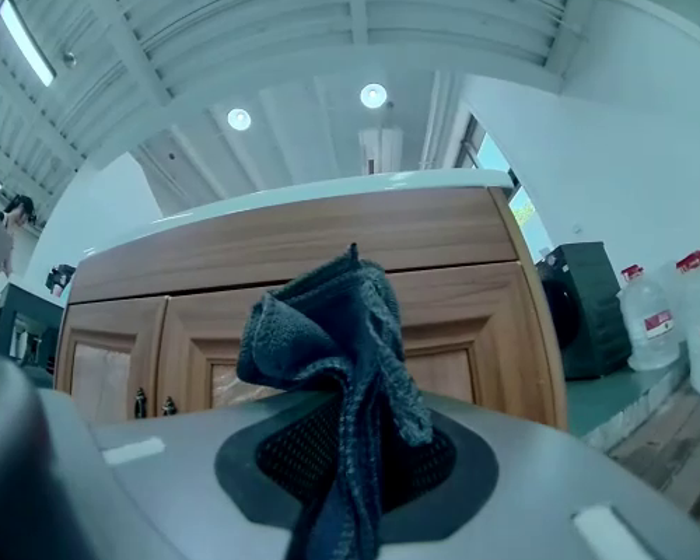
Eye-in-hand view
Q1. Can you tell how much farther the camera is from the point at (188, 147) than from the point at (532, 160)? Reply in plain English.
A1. 3.01 meters.

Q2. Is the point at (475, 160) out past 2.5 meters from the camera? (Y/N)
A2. Y.

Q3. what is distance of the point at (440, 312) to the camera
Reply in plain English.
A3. 0.12 meters, roughly.

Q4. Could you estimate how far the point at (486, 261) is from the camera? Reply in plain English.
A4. 0.13 meters or so.

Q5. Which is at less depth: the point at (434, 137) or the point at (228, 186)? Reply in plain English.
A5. I'd say the point at (434, 137).

